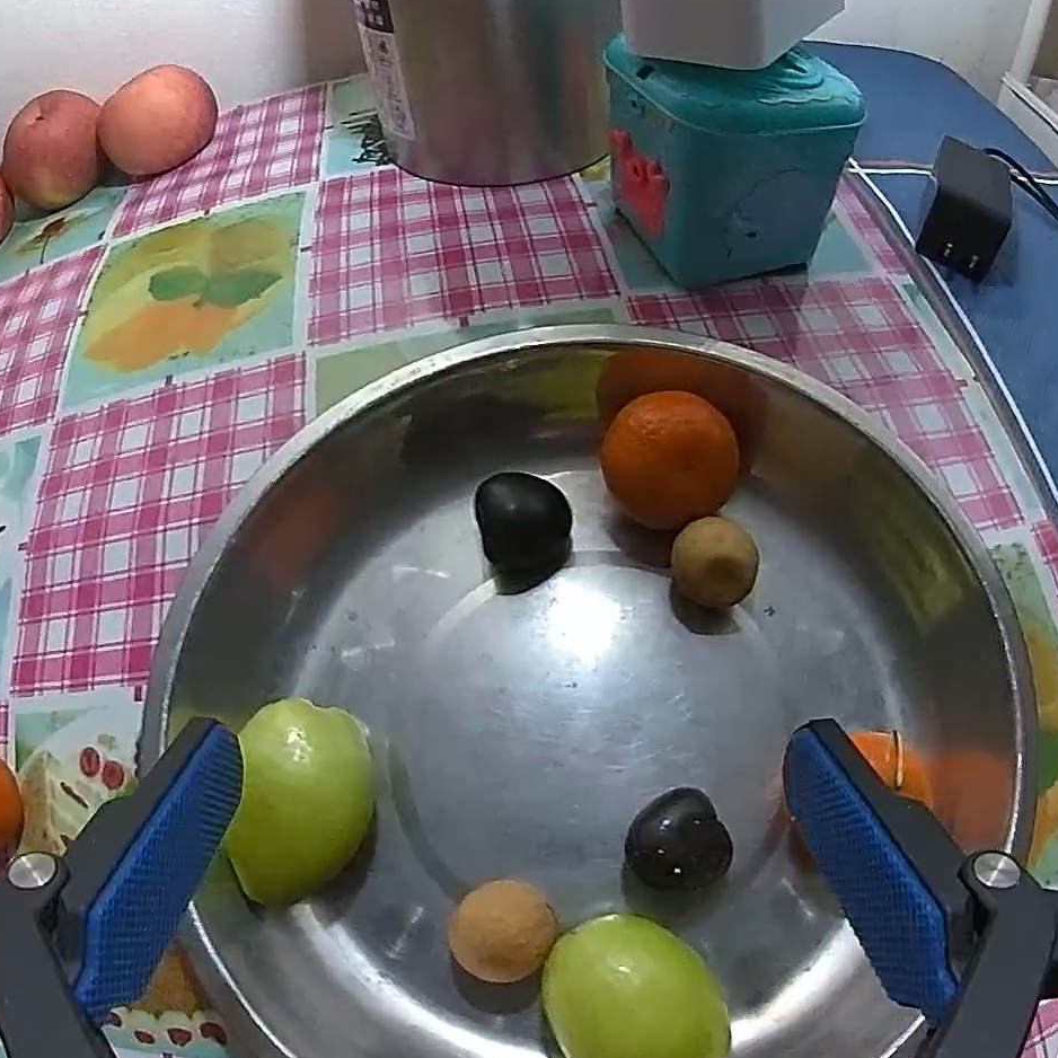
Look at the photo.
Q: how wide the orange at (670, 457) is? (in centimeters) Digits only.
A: 3.9
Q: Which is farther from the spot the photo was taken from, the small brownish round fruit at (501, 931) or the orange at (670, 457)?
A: orange
